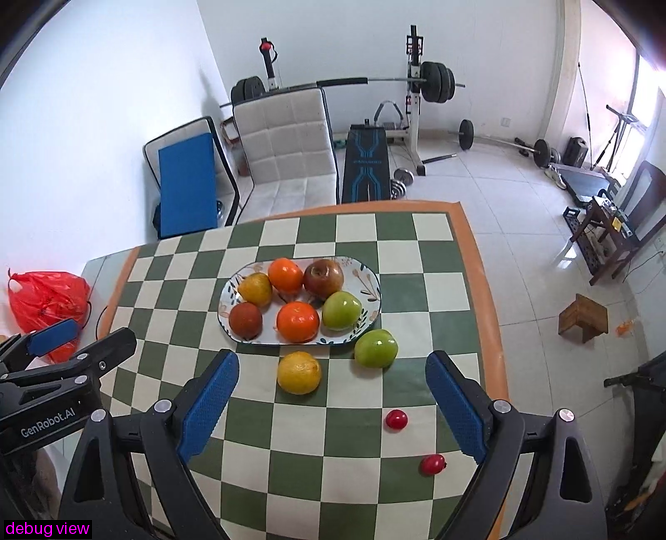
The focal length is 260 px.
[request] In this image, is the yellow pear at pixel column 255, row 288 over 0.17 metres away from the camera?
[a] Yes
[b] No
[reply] [a]
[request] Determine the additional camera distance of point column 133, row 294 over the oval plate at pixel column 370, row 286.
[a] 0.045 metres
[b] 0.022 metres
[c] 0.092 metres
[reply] [c]
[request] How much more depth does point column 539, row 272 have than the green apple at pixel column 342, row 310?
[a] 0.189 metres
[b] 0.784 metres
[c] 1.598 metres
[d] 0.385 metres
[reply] [b]
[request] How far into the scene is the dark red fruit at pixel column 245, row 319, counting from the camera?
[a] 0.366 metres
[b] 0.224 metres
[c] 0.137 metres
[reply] [a]
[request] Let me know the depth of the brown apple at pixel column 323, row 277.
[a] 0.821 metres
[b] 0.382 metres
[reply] [b]
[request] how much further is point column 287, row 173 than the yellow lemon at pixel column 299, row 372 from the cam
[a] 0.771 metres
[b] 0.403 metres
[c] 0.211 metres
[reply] [a]
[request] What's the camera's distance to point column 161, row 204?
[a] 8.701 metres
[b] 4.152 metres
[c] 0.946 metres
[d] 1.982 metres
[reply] [c]
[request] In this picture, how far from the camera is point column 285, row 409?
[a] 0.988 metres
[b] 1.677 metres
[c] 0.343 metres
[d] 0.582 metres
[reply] [c]
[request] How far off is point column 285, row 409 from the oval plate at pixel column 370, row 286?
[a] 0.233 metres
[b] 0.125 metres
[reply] [a]
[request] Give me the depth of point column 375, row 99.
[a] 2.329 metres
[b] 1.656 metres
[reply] [b]
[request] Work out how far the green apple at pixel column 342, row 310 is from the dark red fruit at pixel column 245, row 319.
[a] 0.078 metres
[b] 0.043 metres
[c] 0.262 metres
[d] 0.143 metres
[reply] [d]
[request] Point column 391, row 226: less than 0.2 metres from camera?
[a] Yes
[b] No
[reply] [b]
